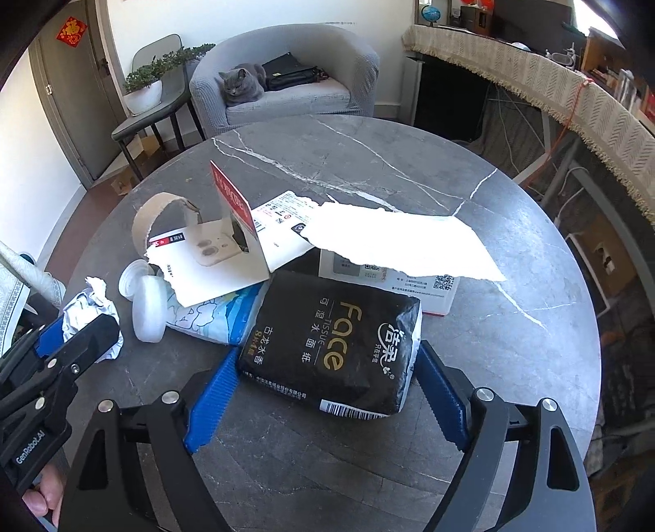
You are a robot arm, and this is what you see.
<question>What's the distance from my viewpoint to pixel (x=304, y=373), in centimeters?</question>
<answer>9.7 centimeters.</answer>
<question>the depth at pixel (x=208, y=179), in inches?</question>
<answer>8.2 inches.</answer>
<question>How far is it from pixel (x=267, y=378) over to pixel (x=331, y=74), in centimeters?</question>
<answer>122.1 centimeters.</answer>
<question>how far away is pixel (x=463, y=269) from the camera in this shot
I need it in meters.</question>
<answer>0.074 meters.</answer>
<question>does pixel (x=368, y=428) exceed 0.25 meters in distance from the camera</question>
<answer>No.</answer>
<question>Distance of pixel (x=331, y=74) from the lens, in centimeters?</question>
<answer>86.4 centimeters.</answer>
